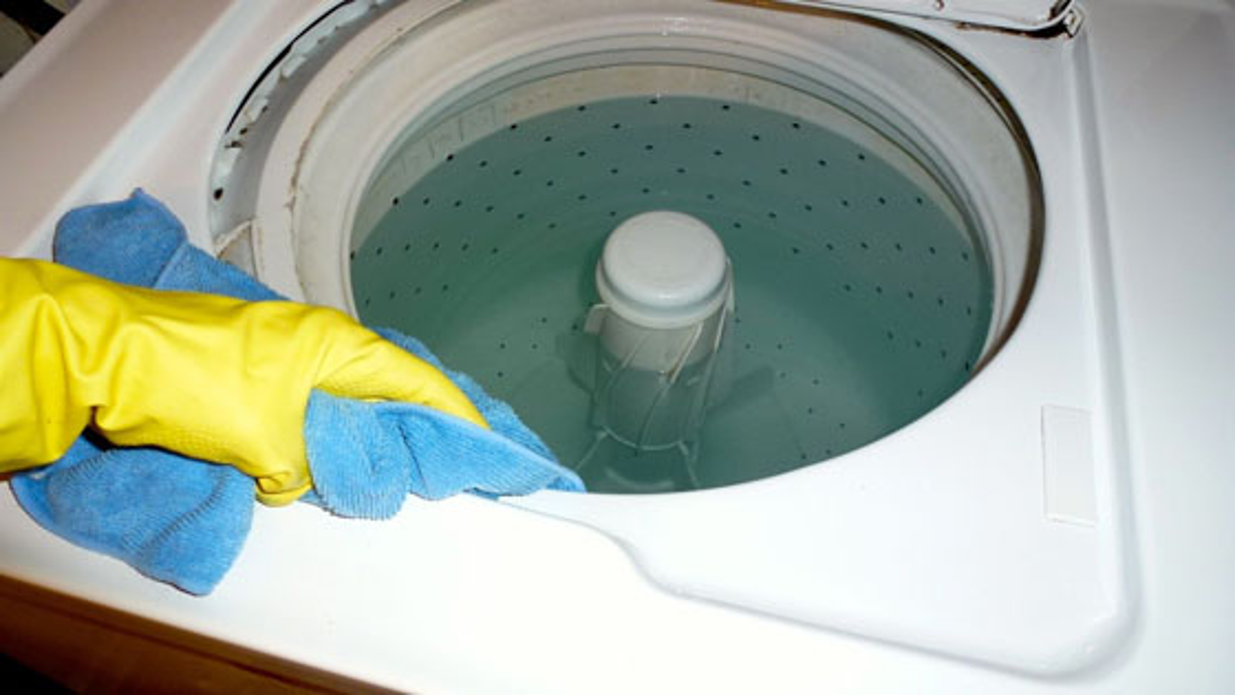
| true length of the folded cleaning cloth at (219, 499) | 30.0 cm. |
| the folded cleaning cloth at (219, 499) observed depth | 61.1 cm. |
